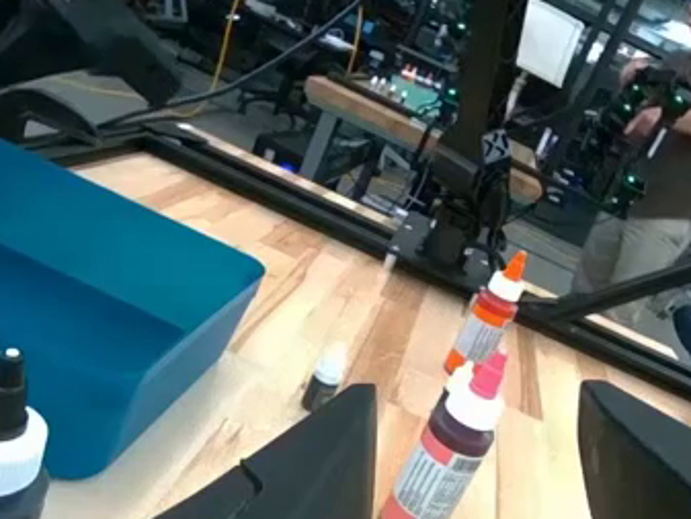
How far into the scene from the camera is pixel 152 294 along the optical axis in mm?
476

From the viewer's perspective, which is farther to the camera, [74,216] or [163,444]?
[74,216]

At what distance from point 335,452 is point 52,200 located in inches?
17.56

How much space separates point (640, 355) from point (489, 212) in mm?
271

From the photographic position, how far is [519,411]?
557 millimetres

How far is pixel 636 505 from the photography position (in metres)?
0.077

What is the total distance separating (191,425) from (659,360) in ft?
2.031

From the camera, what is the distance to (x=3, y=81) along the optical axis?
0.422 m

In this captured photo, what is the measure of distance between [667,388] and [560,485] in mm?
359

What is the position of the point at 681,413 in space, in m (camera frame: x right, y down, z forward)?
(0.378, 0.173, 0.700)

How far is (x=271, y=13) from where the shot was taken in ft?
13.524

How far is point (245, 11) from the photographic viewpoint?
4.237 m

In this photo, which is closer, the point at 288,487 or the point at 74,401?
the point at 288,487

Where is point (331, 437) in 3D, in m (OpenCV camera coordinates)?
(-0.002, 0.022, 0.083)

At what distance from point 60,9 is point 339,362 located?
0.260 m

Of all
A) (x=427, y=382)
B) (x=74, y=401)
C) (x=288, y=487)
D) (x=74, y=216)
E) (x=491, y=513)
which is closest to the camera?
(x=288, y=487)

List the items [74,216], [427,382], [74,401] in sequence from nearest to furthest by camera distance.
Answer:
[74,401], [74,216], [427,382]

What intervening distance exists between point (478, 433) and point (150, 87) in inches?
10.17

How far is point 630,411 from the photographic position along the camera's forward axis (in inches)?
3.39

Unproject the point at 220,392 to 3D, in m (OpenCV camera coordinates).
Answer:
(-0.079, 0.086, 0.433)

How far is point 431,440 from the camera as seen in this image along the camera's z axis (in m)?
0.339

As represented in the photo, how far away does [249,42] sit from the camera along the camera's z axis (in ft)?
14.180
